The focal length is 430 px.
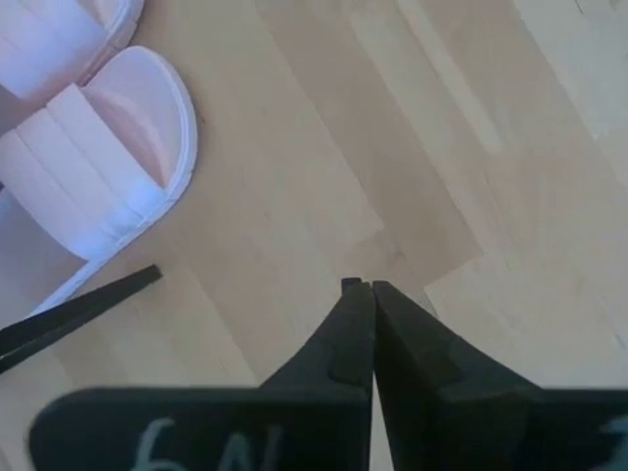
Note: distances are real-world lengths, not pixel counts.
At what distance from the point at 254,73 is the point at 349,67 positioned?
0.07 m

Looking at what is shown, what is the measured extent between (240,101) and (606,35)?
243 mm

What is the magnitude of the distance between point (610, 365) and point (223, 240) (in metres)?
0.28

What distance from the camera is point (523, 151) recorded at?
26.8 centimetres

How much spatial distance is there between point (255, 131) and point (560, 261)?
226 mm

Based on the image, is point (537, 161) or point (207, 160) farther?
point (207, 160)

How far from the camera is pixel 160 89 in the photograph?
0.29 meters

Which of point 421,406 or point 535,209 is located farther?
point 535,209

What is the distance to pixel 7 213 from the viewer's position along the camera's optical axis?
0.32 meters

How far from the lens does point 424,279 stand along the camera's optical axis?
28.9 centimetres

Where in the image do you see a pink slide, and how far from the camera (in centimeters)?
(94, 156), 28.0 centimeters

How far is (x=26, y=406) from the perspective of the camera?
366mm

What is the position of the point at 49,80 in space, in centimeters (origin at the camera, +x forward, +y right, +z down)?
(28.0, -17.1, -10.1)

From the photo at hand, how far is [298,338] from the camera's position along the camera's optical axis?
1.020ft

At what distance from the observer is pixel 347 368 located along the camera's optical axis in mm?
63

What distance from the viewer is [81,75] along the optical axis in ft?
0.96

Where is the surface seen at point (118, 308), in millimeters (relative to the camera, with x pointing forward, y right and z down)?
(339, -153, 57)
